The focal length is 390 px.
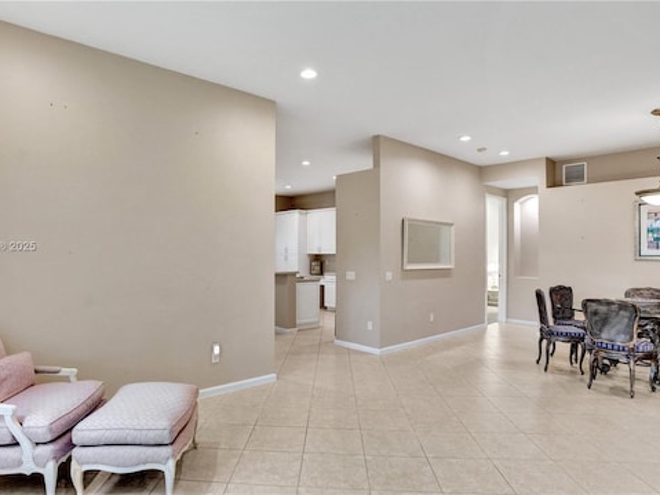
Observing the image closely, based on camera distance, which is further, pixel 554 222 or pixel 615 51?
pixel 554 222

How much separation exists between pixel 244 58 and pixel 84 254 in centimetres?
208

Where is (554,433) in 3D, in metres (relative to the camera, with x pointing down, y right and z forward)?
(1.44, 1.72, 3.17)

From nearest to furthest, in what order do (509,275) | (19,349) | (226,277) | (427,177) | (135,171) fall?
(19,349), (135,171), (226,277), (427,177), (509,275)

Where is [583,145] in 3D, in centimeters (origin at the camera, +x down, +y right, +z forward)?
(-154, 379, 619)

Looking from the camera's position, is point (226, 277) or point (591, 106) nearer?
point (226, 277)

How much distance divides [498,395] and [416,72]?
3.20m

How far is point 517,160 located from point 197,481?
22.8ft

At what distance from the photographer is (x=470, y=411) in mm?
3572

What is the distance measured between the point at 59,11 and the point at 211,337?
2827 millimetres

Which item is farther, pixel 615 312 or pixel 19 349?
pixel 615 312

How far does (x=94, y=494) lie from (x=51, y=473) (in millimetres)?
289

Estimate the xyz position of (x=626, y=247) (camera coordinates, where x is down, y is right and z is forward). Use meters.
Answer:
(0.00, 4.47, 6.30)

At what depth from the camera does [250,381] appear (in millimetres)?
3990

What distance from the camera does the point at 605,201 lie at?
21.2 feet

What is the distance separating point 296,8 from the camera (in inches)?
103

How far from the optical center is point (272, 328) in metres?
4.17

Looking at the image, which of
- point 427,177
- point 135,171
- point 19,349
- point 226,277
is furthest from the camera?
point 427,177

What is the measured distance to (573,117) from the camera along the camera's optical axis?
16.2 ft

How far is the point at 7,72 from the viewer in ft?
8.66

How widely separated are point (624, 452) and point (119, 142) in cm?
446

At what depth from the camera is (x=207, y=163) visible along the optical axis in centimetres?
367

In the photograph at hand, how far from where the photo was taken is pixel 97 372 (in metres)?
3.01
